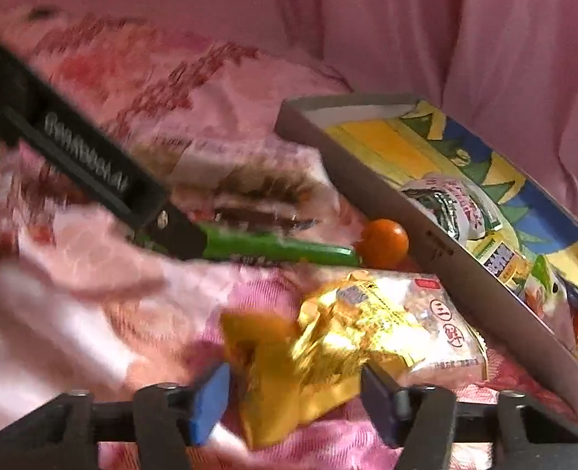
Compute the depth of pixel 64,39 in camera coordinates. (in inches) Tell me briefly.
Depth: 15.1 in.
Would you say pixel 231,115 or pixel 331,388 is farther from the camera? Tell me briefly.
I think pixel 231,115.
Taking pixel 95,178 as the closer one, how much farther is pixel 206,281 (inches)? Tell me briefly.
3.5 in behind.
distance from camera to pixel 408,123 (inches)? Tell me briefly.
Estimated at 19.2 in.
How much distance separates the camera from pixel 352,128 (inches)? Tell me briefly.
About 16.8 in.
